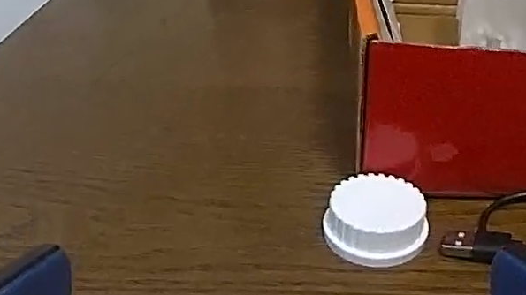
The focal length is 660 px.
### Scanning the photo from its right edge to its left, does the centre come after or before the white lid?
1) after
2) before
1

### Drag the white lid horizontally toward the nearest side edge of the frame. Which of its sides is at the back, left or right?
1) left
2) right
1

